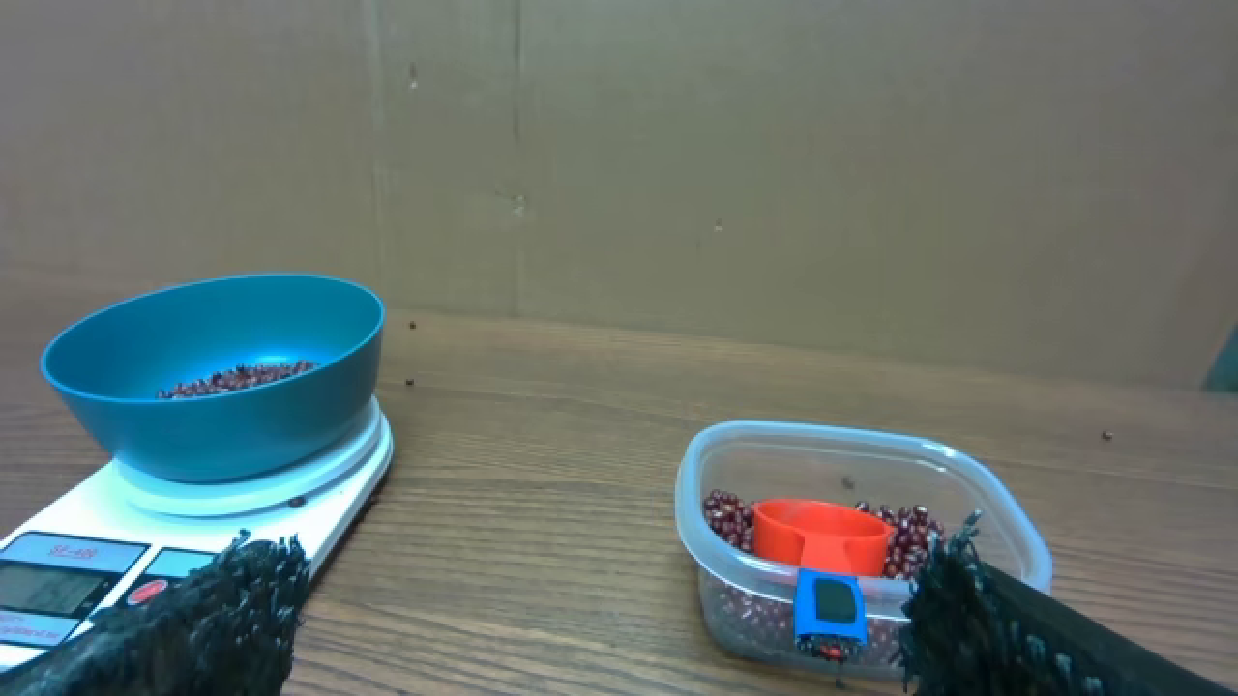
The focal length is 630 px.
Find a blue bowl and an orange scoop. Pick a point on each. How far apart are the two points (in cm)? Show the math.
Blue bowl: at (204, 327), depth ≈ 40.8 cm
Orange scoop: at (815, 534), depth ≈ 27.6 cm
Gap in the image plane ≈ 37.0 cm
Depth gap = 40.8 − 27.6 = 13.2 cm
Total distance = √(gap in the image plane² + depth gap²) = √(37.0² + 13.2²) = 39.3 cm
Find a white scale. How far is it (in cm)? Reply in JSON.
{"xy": [136, 528], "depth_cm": 31.7}
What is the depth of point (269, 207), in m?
0.633
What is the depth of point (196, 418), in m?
0.288
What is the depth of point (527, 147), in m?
0.575
